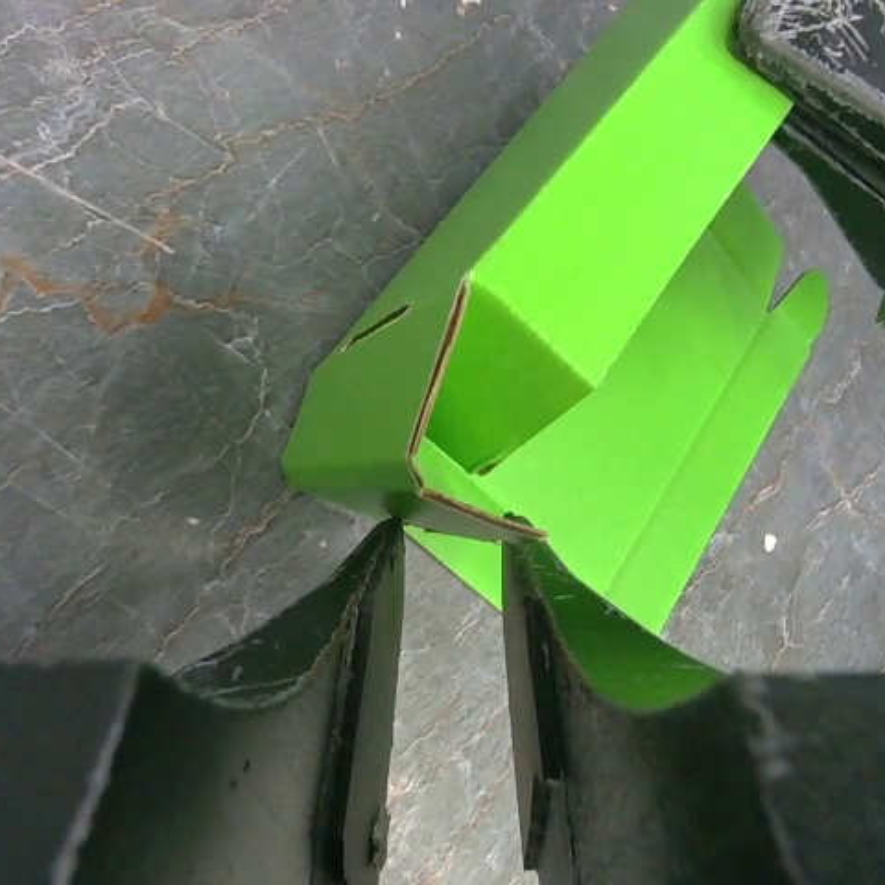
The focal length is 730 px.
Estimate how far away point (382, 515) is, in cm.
14.7
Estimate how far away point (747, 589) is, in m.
0.246
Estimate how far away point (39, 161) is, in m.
0.140
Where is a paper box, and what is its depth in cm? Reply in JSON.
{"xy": [579, 364], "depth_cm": 9.8}
